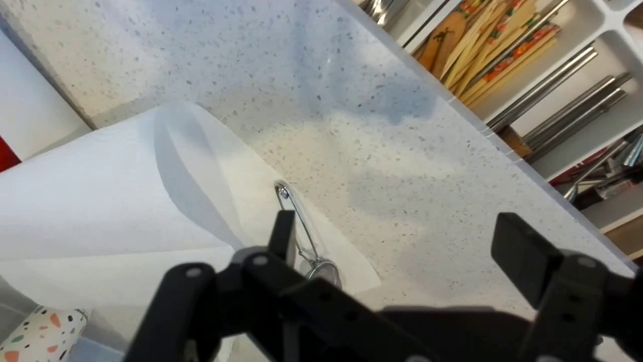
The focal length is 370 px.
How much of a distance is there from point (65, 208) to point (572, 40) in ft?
1.544

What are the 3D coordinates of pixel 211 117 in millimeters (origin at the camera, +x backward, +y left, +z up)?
(-296, 90, 52)

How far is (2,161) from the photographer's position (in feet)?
1.070

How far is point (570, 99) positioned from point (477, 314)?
0.427 meters

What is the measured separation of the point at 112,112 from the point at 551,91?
44.5 centimetres

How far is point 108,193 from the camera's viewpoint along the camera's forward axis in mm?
270

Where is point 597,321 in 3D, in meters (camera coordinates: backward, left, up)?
(-0.083, -0.062, -0.031)

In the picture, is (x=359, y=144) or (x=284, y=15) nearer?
(x=284, y=15)

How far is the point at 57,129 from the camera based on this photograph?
0.301m

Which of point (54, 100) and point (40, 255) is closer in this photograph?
point (54, 100)

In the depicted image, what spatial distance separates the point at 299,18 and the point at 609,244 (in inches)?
13.84

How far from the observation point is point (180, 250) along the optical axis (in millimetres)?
341

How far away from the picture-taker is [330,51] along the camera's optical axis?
25.5 cm

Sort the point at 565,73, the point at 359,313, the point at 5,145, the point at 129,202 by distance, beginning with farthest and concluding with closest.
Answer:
the point at 565,73 → the point at 5,145 → the point at 129,202 → the point at 359,313

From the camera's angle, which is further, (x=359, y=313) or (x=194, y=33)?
(x=194, y=33)

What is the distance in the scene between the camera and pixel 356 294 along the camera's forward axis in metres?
0.428

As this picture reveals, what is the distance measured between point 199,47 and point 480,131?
0.720 ft

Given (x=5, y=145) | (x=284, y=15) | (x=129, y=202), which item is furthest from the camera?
(x=5, y=145)

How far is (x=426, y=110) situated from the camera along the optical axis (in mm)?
275

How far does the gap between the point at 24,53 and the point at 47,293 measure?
0.273m

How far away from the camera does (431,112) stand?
27.6 cm

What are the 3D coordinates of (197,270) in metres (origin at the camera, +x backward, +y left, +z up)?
(-0.106, 0.037, -0.025)

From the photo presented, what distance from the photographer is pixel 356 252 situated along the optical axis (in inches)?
14.80
